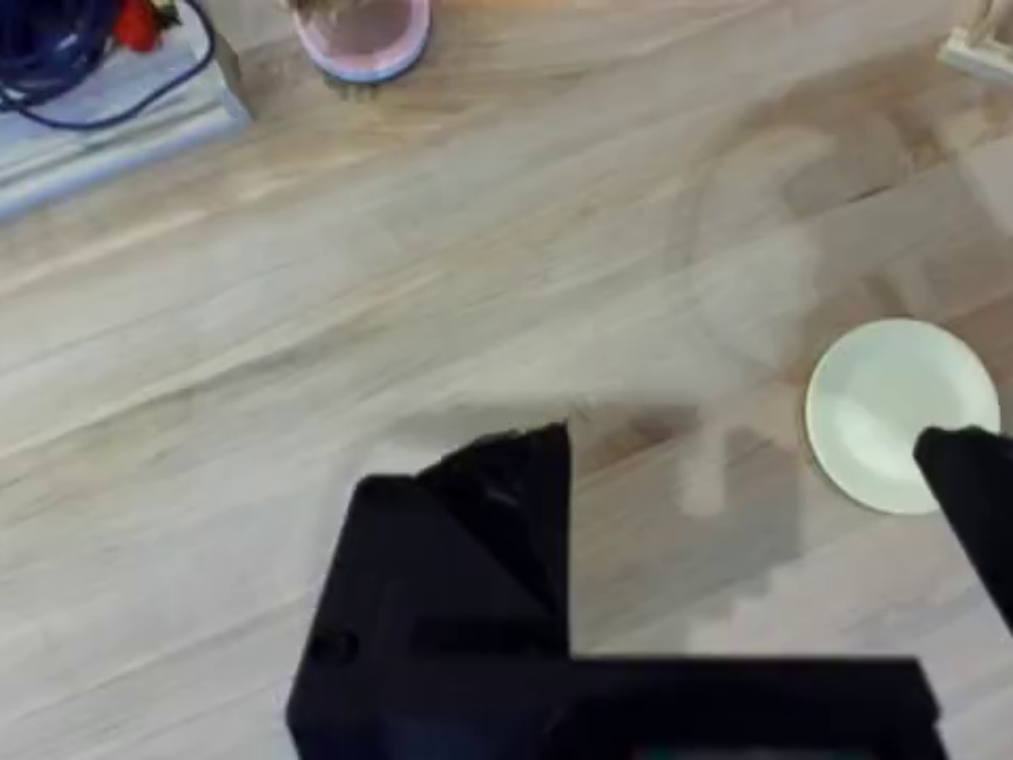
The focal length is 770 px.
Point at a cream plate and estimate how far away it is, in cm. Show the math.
Position in the image: (902, 381)
Opposite edges: (840, 485), (954, 336)
Size in the image = sqrt((954 - 840)^2 + (485 - 336)^2) = 188 px
Real size ≈ 11.2 cm
Depth = focal length * real size / size in the image = 770 * 11.2 / 188 = 45.9 cm
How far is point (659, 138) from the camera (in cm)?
47.4
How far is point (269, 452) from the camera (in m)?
0.440
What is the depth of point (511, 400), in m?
0.450
